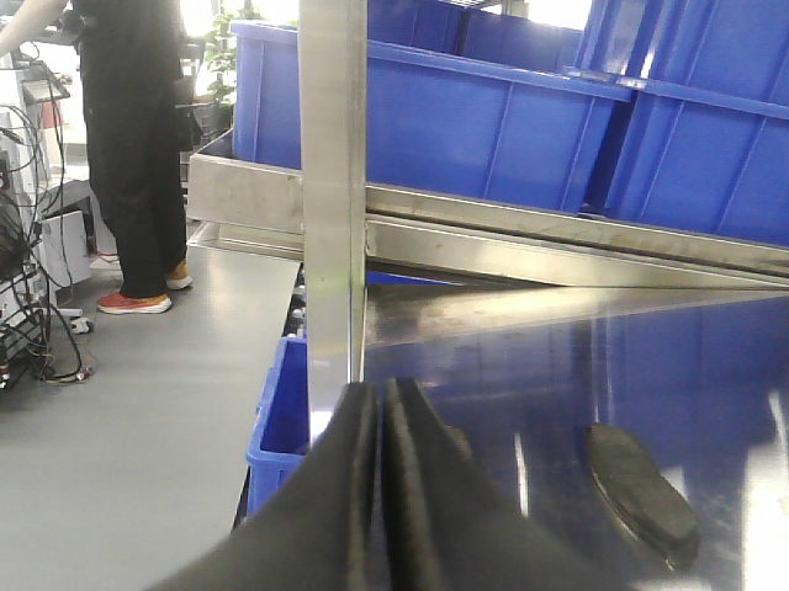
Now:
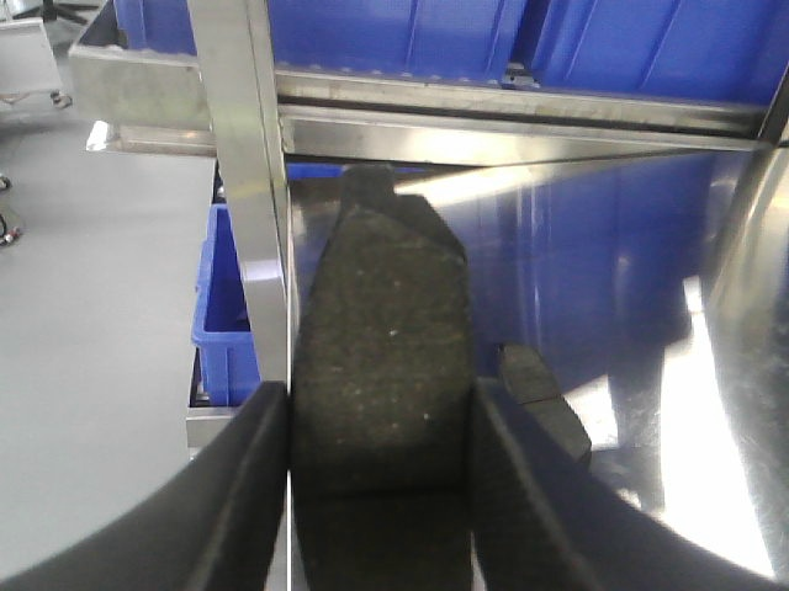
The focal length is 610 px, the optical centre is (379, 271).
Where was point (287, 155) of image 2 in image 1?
[368, 260]
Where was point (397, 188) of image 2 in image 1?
[472, 296]
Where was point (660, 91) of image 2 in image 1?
[736, 237]
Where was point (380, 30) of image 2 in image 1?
[461, 165]
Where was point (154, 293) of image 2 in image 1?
[207, 440]
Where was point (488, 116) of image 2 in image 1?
[564, 242]
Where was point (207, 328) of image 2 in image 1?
[263, 447]
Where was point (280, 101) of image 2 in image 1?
[367, 210]
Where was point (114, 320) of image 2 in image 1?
[162, 464]
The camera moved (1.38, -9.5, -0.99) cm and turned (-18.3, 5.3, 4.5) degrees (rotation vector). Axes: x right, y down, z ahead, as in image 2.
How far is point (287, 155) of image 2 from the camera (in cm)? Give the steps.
In image 1: (368, 260)
Lens distortion: small
Without the rotation = (368, 260) rotated by (18.3, -5.3, -4.5) degrees = (300, 60)
Shift in y = 60 - 155 = -95 px
Pixels from centre = 60 - 271 = -211 px
Depth = (focal length * move down - pixels from centre * move ahead) / shift = (610 * (-9.5) - (-211) * (-0.99)) / (-95) = (-5795 - 208.89) / (-95) = -6003.89 / (-95) = 63.2 cm
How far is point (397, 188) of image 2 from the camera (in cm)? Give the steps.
In image 1: (472, 296)
Lens distortion: small
Without the rotation = (472, 296) rotated by (18.3, -5.3, -4.5) degrees = (411, 92)
Shift in y = 92 - 188 = -96 px
Pixels from centre = 92 - 271 = -179 px
Depth = (focal length * move down - pixels from centre * move ahead) / shift = (610 * (-9.5) - (-179) * (-0.99)) / (-96) = (-5795 - 177.21) / (-96) = -5972.21 / (-96) = 62.2 cm
